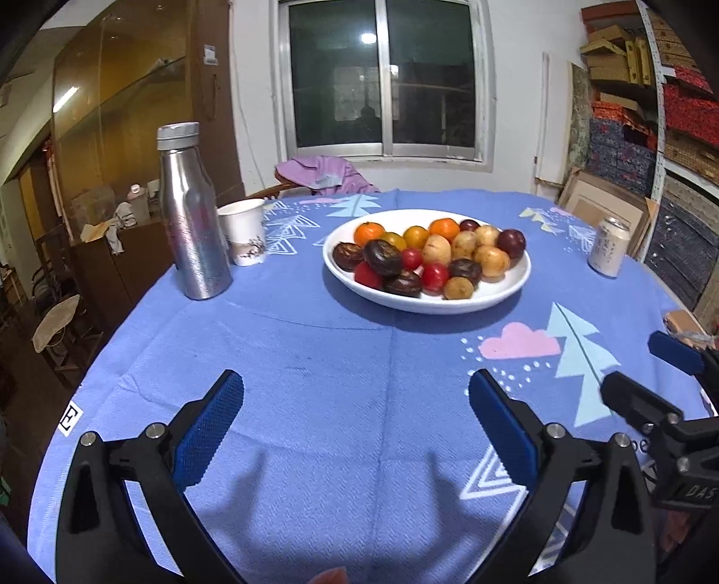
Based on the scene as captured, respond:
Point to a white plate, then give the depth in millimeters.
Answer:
(490,301), 227 millimeters

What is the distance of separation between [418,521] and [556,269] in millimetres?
387

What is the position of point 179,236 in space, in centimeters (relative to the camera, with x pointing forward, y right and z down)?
(26.3, -20.1, -6.8)

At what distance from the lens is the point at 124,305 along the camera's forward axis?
3.749 feet

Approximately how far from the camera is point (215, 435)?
7.9cm

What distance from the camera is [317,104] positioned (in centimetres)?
127.5

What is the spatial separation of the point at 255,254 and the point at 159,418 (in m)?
0.26

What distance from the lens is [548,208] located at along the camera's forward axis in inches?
21.56

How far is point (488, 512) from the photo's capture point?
11.3 centimetres

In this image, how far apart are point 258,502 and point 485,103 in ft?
5.80

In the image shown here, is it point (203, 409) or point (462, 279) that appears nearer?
point (203, 409)

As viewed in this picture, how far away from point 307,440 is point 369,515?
6.7 cm

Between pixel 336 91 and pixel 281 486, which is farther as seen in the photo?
pixel 336 91

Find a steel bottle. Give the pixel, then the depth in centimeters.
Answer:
(191, 211), 25.8 centimeters

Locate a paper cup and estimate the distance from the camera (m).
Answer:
[245, 232], 0.349 m

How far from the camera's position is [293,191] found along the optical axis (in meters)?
1.20

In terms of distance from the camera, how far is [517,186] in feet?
4.36

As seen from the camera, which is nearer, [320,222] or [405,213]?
[405,213]

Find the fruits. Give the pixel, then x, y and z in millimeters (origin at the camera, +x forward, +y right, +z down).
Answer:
(427, 256), at (293, 79, -43)

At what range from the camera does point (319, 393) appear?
0.661 ft

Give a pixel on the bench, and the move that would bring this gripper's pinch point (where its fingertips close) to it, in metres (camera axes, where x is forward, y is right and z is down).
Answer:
(315,360), offset (0.100, -0.034, 0.020)

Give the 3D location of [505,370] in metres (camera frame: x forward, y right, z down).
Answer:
(0.205, 0.128, 0.064)
